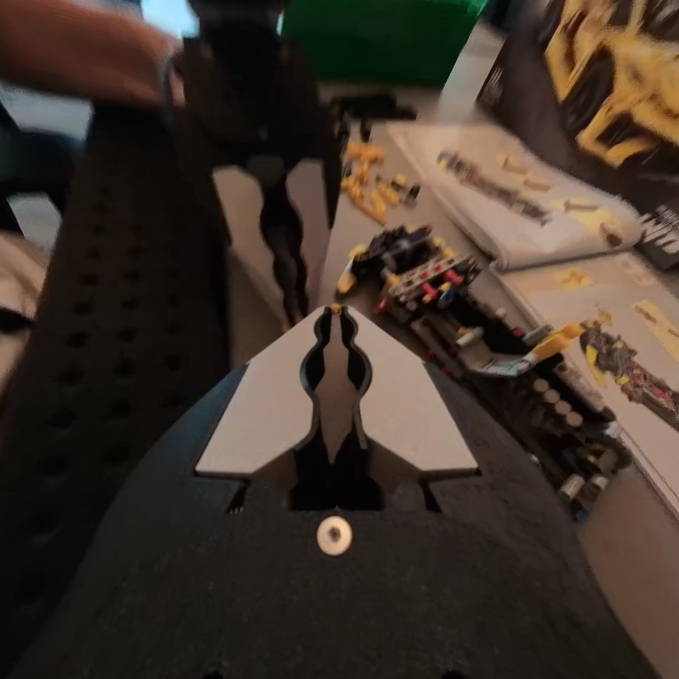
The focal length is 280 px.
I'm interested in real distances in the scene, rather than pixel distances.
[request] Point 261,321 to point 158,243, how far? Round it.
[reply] A string stretched from point 261,321 to point 158,243 would measure 0.09 metres.
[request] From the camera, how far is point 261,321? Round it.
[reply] The z-distance from the camera to point 261,321 is 0.20 metres.
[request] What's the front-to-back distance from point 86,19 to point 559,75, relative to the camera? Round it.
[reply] Point 559,75 sits deeper in the scene than point 86,19, by 0.14 metres.
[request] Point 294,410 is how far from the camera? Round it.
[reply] The distance from the camera to point 294,410 is 0.08 metres.
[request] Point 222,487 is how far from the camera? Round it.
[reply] Along the camera's viewing axis, point 222,487 is 0.06 metres out.
